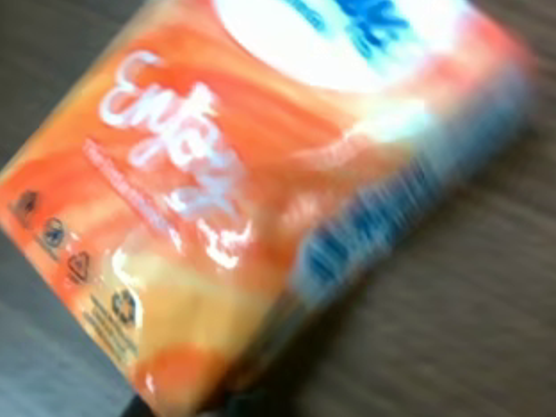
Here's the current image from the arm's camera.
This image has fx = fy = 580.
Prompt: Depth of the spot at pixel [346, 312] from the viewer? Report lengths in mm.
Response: About 106 mm

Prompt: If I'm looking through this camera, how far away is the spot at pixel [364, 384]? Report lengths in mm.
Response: About 104 mm

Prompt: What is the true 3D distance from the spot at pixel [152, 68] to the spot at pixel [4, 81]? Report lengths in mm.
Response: About 66 mm

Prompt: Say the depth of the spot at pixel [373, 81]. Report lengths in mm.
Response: About 81 mm

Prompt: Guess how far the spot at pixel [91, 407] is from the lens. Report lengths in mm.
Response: About 113 mm

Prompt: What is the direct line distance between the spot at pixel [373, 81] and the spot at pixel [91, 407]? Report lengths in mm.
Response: About 83 mm

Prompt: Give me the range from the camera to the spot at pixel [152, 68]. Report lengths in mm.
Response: About 83 mm

